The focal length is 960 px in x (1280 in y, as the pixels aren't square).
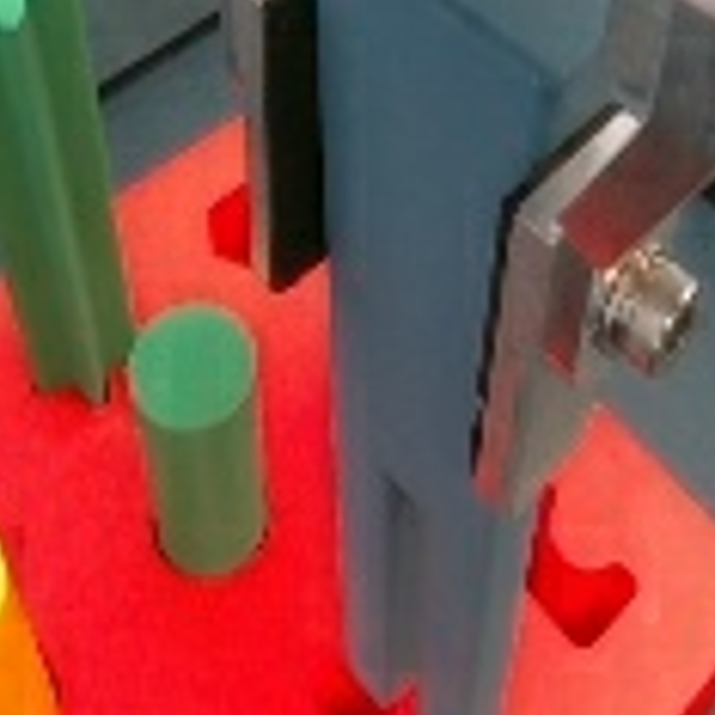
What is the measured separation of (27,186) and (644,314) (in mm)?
191

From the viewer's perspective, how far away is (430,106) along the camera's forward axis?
13.3 cm

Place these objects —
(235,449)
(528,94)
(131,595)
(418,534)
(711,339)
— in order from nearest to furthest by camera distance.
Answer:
(528,94)
(418,534)
(235,449)
(131,595)
(711,339)

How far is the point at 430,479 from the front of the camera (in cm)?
17.5

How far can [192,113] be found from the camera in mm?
459

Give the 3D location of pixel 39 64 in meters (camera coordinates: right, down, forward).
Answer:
(-0.078, -0.054, 0.243)

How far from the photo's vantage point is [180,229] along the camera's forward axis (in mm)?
345

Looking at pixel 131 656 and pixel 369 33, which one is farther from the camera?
pixel 131 656

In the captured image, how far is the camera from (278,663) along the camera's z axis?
256mm

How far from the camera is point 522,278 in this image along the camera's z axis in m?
0.122

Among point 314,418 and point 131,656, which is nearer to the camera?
point 131,656

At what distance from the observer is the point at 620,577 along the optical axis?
0.277 m

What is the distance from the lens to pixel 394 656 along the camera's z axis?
21.9 cm

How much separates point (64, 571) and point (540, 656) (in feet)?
0.446

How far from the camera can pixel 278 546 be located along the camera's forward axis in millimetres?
276

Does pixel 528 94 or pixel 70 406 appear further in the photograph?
pixel 70 406

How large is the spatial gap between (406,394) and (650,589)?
13.4cm

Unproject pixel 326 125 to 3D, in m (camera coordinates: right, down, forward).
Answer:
(-0.005, -0.026, 0.149)

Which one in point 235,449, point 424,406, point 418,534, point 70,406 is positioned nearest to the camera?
point 424,406

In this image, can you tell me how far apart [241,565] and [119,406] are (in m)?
0.062

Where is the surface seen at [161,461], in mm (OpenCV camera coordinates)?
(-50, 20, 243)

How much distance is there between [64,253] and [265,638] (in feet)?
0.321

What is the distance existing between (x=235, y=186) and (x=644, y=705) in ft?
0.652
